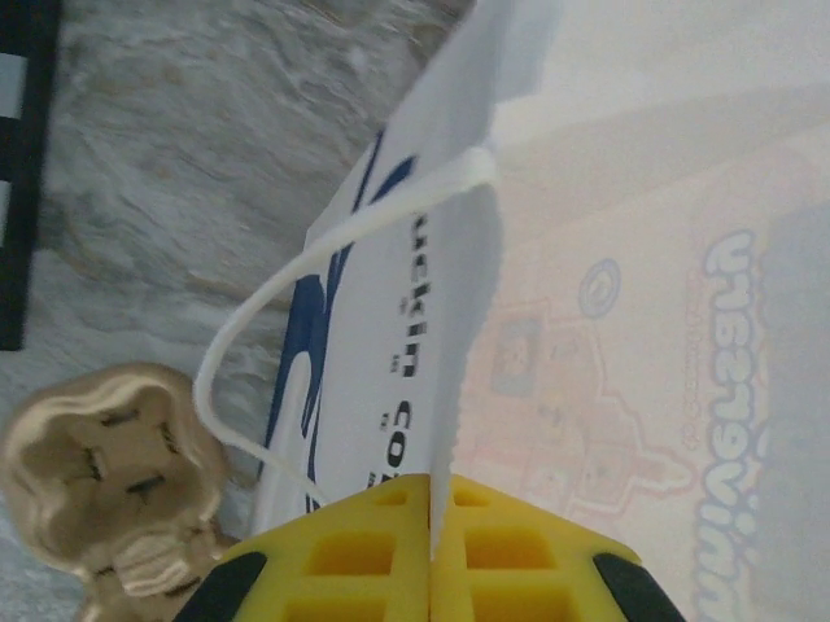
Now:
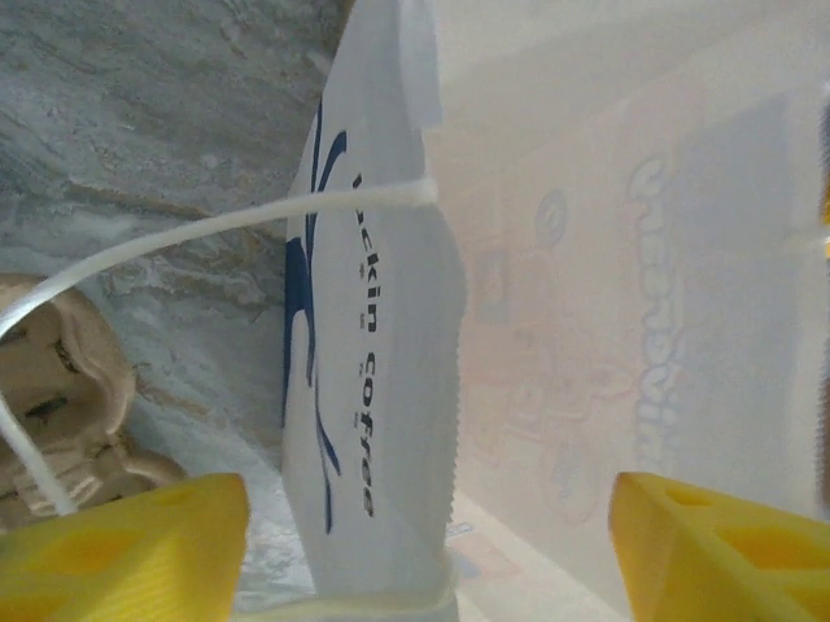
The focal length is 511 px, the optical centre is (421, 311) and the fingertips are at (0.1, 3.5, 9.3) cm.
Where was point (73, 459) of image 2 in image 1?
[168, 542]
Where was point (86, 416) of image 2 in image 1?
[182, 499]
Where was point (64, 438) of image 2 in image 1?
[161, 520]
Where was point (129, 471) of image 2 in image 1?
[215, 558]
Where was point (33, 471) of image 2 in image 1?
[132, 550]
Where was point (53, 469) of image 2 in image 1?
[150, 551]
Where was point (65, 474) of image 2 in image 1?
[159, 557]
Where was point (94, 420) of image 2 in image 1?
[189, 504]
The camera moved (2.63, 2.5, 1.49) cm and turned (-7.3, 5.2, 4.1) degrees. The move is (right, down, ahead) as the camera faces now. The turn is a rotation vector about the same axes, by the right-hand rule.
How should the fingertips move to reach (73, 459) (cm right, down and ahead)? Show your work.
Match in image 1: (168, 542)
Lens distortion: small
Corrected for the turn = (168, 542) rotated by (7.3, -5.2, -4.1) degrees = (137, 495)
Parallax in x = 137 - 73 = 64 px
Pixels from centre = 137 - 421 = -284 px
Depth = (focal length * move right - pixels from centre * move ahead) / parallax = (511 * 2.63 - (-284) * 1.49) / 64 = (1343.93 - (-423.16)) / 64 = 1767.09 / 64 = 27.6 cm
Right of the camera: about -19.1 cm
Down from the camera: about 8.1 cm
Offset = (right, down, depth) - fingertips = (-19.1, 8.1, 27.6) - (0.1, 3.5, 9.3) = (-19.2, 4.6, 18.3) cm
Would closing now pinch that exact spot? no
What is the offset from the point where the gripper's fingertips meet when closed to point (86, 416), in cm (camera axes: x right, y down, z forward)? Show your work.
Match in image 1: (182, 499)
Lens distortion: small
Corrected for the turn = (182, 499) rotated by (7.3, -5.2, -4.1) degrees = (146, 453)
Parallax in x = 146 - 86 = 60 px
Pixels from centre = 146 - 421 = -275 px
Depth = (focal length * move right - pixels from centre * move ahead) / parallax = (511 * 2.63 - (-275) * 1.49) / 60 = (1343.93 - (-409.75)) / 60 = 1753.68 / 60 = 29.2 cm
Right of the camera: about -19.4 cm
Down from the camera: about 6.1 cm
Offset = (right, down, depth) - fingertips = (-19.4, 6.1, 29.2) - (0.1, 3.5, 9.3) = (-19.5, 2.6, 19.9) cm
Would closing now pinch that exact spot? no
